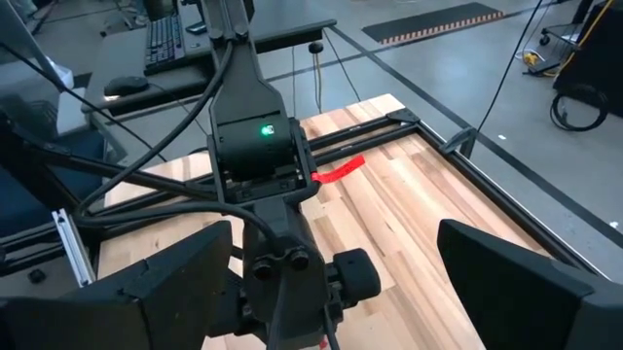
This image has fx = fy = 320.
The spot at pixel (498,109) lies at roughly 2.2 meters from the camera.
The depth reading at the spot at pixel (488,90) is 2.4 meters.
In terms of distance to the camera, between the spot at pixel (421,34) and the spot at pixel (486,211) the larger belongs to the spot at pixel (421,34).
